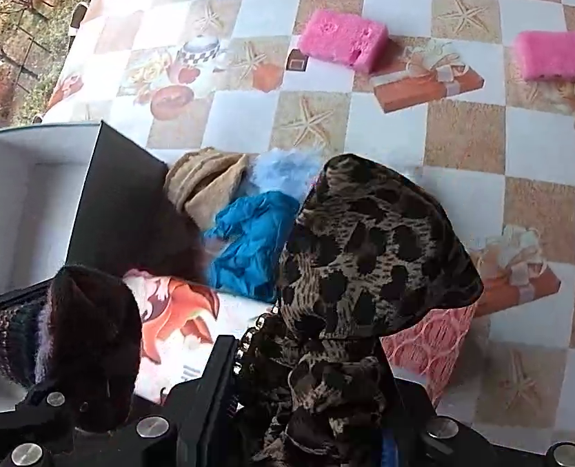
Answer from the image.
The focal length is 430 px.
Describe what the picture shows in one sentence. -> A dark leopard-print cloth is in the foreground over a table with a seaside-patterned covering, with crumpled blue and beige cloths, pink blocks and an open bin nearby.
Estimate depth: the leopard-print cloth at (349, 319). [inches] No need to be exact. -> roughly 3 in
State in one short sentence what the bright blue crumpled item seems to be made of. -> It seems to be made of fabric.
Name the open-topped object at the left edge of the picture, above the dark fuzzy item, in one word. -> Bin
